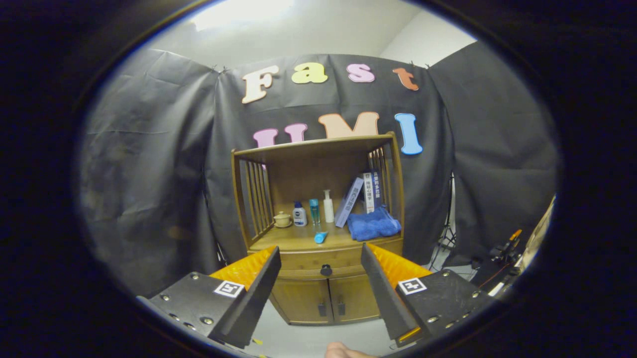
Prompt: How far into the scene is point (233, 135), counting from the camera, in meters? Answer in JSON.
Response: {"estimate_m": 0.809}

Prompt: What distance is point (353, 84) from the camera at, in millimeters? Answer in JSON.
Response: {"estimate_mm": 847}

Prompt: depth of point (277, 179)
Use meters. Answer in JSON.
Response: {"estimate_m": 0.842}

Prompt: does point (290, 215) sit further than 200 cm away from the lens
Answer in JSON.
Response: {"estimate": false}

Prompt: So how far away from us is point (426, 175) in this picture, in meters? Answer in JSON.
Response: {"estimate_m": 0.876}

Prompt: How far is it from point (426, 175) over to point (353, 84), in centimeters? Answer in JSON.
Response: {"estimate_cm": 82.1}

